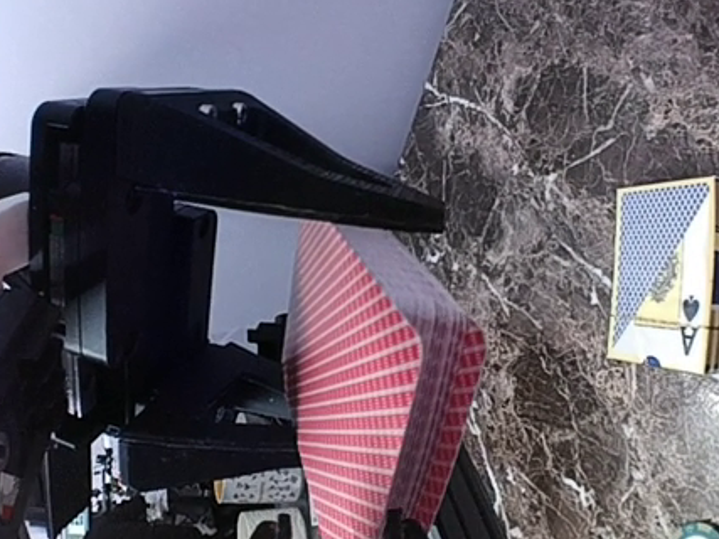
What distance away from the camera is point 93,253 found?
127 mm

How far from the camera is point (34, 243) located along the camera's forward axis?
130mm

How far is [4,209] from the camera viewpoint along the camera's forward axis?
12.1 cm

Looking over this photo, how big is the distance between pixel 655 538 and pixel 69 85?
59.4 cm

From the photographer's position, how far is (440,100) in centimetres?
52.0

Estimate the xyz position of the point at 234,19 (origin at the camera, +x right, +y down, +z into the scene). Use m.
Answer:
(-0.117, -0.236, 0.502)

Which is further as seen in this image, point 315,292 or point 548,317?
point 548,317

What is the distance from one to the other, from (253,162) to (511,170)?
0.323 meters

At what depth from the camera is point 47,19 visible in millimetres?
450

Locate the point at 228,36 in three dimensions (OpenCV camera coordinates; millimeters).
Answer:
(-124, -222, 510)

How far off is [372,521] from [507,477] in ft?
1.042

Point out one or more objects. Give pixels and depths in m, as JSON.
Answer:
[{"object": "deck", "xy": [450, 368], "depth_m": 0.093}]

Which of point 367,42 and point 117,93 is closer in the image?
point 117,93

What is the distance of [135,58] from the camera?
0.499 metres

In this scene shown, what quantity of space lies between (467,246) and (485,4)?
208 millimetres

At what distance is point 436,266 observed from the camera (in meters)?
0.505

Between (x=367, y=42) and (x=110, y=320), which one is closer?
(x=110, y=320)

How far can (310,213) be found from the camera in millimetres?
129
